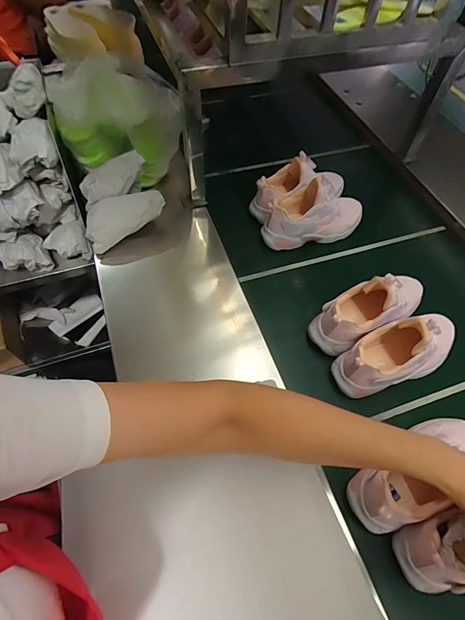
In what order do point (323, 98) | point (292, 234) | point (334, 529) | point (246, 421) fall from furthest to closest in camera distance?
point (323, 98), point (292, 234), point (334, 529), point (246, 421)

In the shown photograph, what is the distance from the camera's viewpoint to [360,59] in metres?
0.584

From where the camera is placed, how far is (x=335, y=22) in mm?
526

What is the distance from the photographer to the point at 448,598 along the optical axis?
42.1cm

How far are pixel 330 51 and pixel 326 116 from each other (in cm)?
49.3

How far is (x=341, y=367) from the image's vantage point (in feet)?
1.759

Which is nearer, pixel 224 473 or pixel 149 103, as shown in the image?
pixel 224 473

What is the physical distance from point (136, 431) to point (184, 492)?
0.473ft

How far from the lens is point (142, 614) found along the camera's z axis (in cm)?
32.9

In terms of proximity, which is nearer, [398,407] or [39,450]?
[39,450]

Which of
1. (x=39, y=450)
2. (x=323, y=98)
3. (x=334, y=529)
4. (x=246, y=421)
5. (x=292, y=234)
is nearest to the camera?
(x=39, y=450)

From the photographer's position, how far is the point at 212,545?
363mm

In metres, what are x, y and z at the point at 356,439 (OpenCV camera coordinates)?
(0.118, 0.124, 0.329)

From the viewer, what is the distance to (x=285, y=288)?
654 millimetres

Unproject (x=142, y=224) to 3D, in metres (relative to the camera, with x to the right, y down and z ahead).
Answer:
(-0.167, -0.157, 0.639)

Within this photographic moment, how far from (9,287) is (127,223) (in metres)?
0.278

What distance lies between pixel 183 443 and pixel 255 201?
551 millimetres

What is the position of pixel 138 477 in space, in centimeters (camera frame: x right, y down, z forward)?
(-10.2, 18.1, 37.3)

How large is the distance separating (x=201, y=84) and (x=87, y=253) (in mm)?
368

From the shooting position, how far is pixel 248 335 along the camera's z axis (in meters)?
1.394

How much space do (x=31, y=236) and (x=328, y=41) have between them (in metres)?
0.616

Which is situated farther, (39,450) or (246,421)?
(246,421)

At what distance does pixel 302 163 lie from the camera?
2.258 ft
